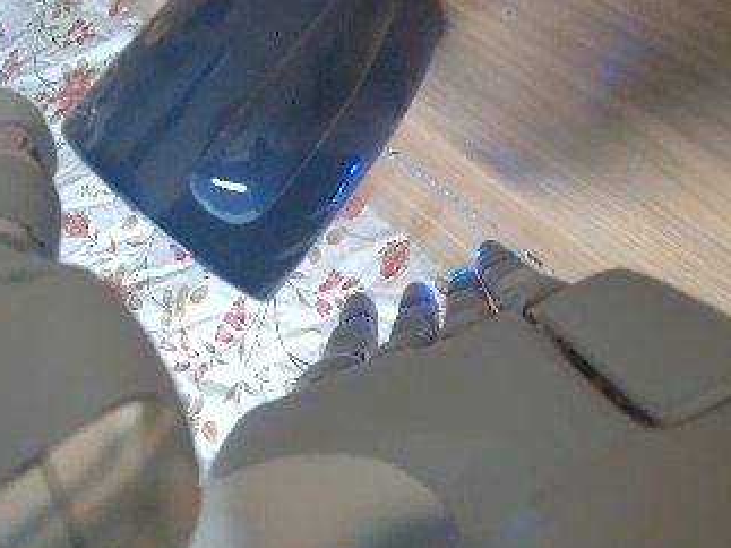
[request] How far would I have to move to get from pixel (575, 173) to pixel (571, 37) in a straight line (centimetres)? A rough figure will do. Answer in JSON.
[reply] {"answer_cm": 7}
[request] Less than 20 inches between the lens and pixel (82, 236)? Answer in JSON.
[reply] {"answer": false}
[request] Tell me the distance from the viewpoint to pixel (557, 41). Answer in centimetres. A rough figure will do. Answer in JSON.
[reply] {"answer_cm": 14}
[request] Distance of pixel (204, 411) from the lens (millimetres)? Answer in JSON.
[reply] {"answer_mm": 600}
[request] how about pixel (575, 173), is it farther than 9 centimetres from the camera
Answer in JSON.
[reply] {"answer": true}
